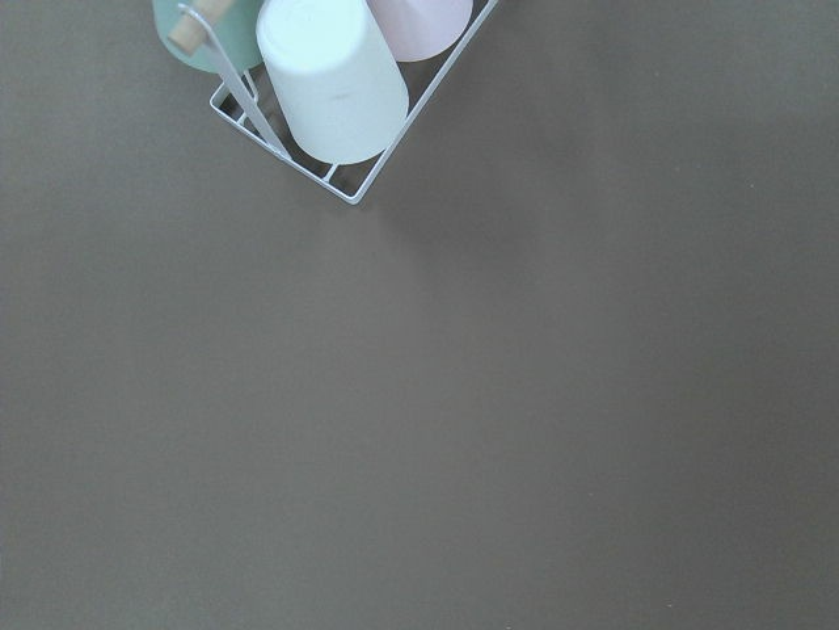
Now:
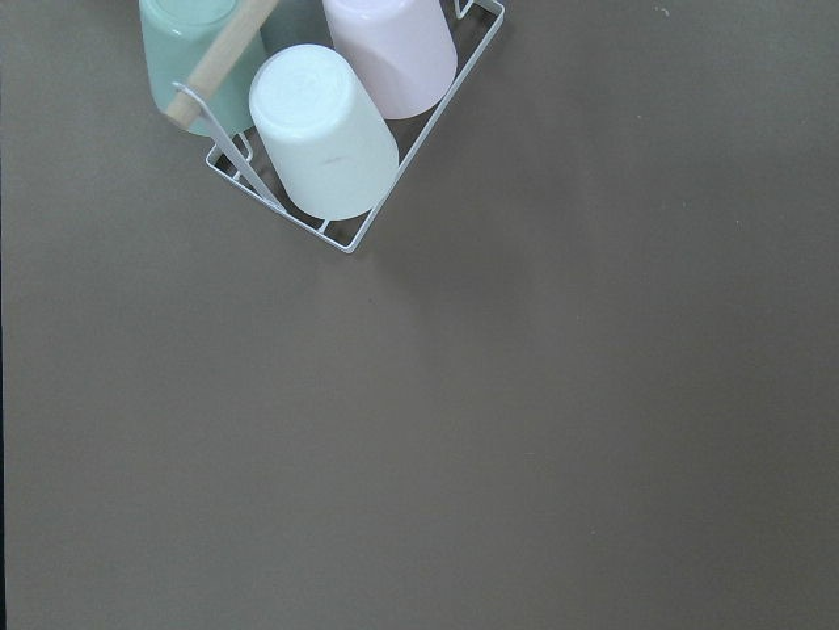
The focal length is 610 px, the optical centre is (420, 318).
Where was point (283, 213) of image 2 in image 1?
[288, 160]
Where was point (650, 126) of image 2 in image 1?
[669, 84]
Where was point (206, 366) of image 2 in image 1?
[205, 313]
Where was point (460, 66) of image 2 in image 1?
[476, 10]
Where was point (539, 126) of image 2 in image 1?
[554, 80]
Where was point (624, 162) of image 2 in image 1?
[640, 120]
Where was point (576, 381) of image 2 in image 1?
[580, 342]
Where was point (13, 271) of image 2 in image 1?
[11, 209]
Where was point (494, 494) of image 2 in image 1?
[493, 451]
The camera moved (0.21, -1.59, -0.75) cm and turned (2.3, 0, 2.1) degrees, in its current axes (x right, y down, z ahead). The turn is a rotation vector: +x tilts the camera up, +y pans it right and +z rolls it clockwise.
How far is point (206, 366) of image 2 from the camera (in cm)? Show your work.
Match in image 1: (205, 313)
Lens distortion: small
With the camera's turn undone = (205, 313) rotated by (-2.3, 0, -2.1) degrees = (205, 345)
Parallax in y = 345 − 366 = -21 px
Pixels from centre = 345 − 318 = 27 px
Depth = (focal length × move down − pixels from centre × move ahead) ÷ parallax = (610 × (-1.59) − 27 × (-0.75)) ÷ (-21) = (-969.9 − (-20.25)) ÷ (-21) = -949.65 ÷ (-21) = 45.2 cm
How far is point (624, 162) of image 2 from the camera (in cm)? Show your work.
Match in image 1: (640, 120)
Lens distortion: small
With the camera's turn undone = (640, 120) rotated by (-2.3, 0, -2.1) degrees = (630, 139)
Parallax in y = 139 − 162 = -23 px
Pixels from centre = 139 − 318 = -179 px
Depth = (focal length × move down − pixels from centre × move ahead) ÷ parallax = (610 × (-1.59) − (-179) × (-0.75)) ÷ (-23) = (-969.9 − 134.25) ÷ (-23) = -1104.15 ÷ (-23) = 48.0 cm
